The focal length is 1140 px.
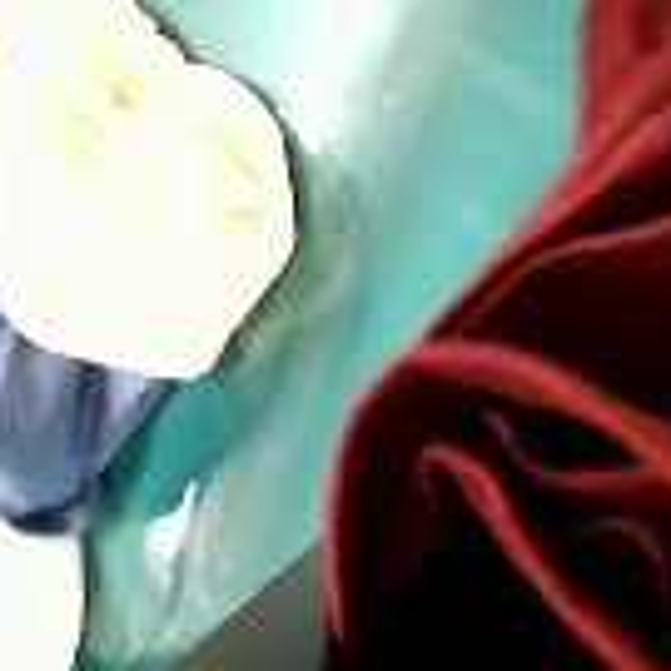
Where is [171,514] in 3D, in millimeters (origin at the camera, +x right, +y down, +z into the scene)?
(-95, 103, 652)

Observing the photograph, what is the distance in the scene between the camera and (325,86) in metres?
0.54

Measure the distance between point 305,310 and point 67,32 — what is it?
0.24 m

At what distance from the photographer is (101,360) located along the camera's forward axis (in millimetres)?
664

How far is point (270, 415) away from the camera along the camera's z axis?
58.3 centimetres

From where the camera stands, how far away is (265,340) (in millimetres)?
581

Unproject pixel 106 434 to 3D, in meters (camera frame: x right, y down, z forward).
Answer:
(-0.137, 0.060, 0.678)

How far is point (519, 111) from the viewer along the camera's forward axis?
1.495ft

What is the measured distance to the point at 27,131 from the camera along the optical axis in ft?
2.25

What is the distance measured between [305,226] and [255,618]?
40.6cm

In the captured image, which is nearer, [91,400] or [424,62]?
[424,62]

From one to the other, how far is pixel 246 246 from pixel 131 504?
0.645ft

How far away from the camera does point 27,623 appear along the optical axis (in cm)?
71.6

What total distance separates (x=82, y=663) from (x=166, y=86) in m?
0.37

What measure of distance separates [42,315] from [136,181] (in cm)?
11.5

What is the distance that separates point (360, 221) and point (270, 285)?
0.233ft

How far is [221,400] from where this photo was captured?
2.006ft

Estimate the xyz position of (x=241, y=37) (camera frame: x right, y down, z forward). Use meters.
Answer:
(-0.048, -0.150, 0.577)

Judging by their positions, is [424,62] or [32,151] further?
[32,151]

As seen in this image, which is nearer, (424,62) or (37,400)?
(424,62)

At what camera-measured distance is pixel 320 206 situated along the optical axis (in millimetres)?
544
